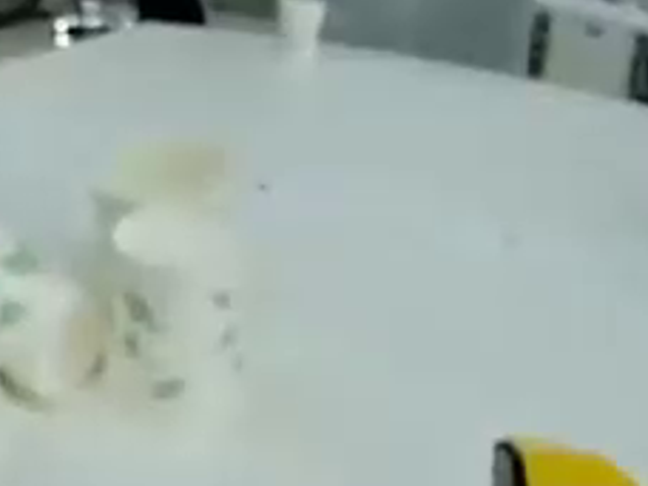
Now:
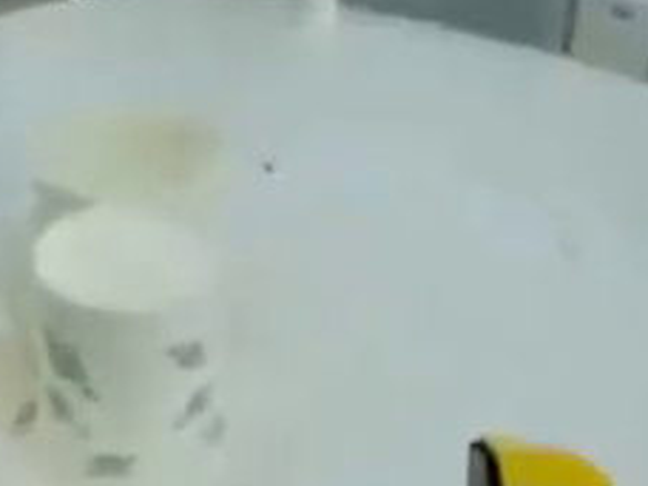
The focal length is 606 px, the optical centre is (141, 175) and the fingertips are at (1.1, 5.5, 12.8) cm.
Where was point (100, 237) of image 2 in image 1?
[158, 227]
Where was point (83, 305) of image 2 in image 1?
[158, 266]
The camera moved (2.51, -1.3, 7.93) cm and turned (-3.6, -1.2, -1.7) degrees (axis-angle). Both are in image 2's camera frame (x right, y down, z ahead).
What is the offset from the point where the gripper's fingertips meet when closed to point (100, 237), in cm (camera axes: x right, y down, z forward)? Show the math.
Same point in image 1: (158, 227)
Lens distortion: small
Corrected for the turn = (158, 227) rotated by (3.6, 1.2, 1.7) degrees = (170, 189)
Parallax in x = 170 - 100 = 70 px
Pixels from centre = 170 - 141 = 29 px
Depth = (focal length * move right - pixels from centre * move ahead) / parallax = (606 * 2.51 - 29 * 7.93) / 70 = (1521.06 - 229.97) / 70 = 1291.09 / 70 = 18.4 cm
Right of the camera = (x - centre x) * depth / focal length = (100 - 141) * 18.4 / 606 = -1.2 cm
Down from the camera = (y - centre y) * depth / focal length = (237 - 175) * 18.4 / 606 = 1.9 cm
From the fingertips = (right, down, depth) - fingertips = (-1.2, 1.9, 18.4) - (1.1, 5.5, 12.8) = (-2.3, -3.6, 5.6) cm
Would the fingertips close on that exact spot? no
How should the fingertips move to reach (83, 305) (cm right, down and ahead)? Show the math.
Same point in image 1: (158, 266)
Lens distortion: small
Corrected for the turn = (158, 266) rotated by (3.6, 1.2, 1.7) degrees = (168, 228)
Parallax in x = 168 - 83 = 85 px
Pixels from centre = 168 - 141 = 27 px
Depth = (focal length * move right - pixels from centre * move ahead) / parallax = (606 * 2.51 - 27 * 7.93) / 85 = (1521.06 - 214.11) / 85 = 1306.95 / 85 = 15.4 cm
Right of the camera = (x - centre x) * depth / focal length = (83 - 141) * 15.4 / 606 = -1.5 cm
Down from the camera = (y - centre y) * depth / focal length = (305 - 175) * 15.4 / 606 = 3.3 cm
From the fingertips = (right, down, depth) - fingertips = (-1.5, 3.3, 15.4) - (1.1, 5.5, 12.8) = (-2.6, -2.2, 2.6) cm
Would the fingertips close on that exact spot? no
